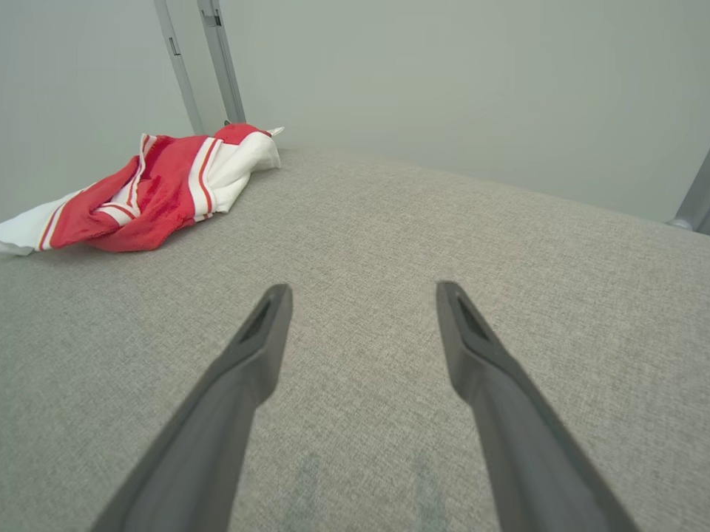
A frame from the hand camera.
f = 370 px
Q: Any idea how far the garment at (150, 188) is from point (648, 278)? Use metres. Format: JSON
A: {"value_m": 0.401}
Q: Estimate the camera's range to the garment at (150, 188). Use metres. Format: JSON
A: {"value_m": 0.331}
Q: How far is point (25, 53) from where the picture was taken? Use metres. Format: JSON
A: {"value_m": 0.609}
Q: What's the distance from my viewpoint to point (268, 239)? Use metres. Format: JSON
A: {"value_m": 0.300}
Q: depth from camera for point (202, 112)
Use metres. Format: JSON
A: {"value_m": 0.936}
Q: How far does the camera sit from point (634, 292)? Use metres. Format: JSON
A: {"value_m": 0.226}
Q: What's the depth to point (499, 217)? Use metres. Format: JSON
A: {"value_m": 0.309}
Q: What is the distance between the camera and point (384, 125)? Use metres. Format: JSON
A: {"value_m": 0.735}
